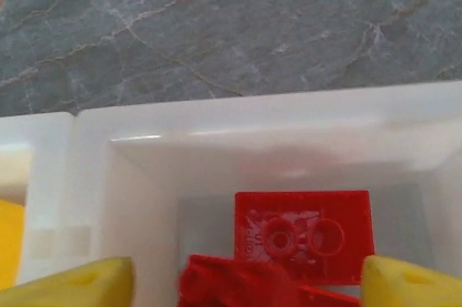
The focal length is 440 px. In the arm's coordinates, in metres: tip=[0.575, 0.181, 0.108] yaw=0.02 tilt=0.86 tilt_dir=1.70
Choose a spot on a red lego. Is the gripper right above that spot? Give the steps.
Red lego: at (318, 234)
Where the gripper would land: (276, 287)
Gap right in the image ~ 0.016 m
Gap up in the image ~ 0.016 m
Image right, in the arm's axes = (cos(yaw), sin(yaw)) = (cos(0.02), sin(0.02)) = (1.000, 0.020)
Image up, in the arm's axes = (-sin(yaw), cos(yaw)) = (-0.020, 1.000)
Move = gap right * image right + gap up * image up = 0.016 * (1.000, 0.020) + 0.016 * (-0.020, 1.000) = (0.016, 0.016) m
Goal = tip + move = (0.575, 0.181) + (0.016, 0.016) = (0.591, 0.197) m
Distance to move = sqrt(0.016**2 + 0.016**2) = 0.023 m
Lined up (within 0.02 m)? 0.023 >= 0.02, so no
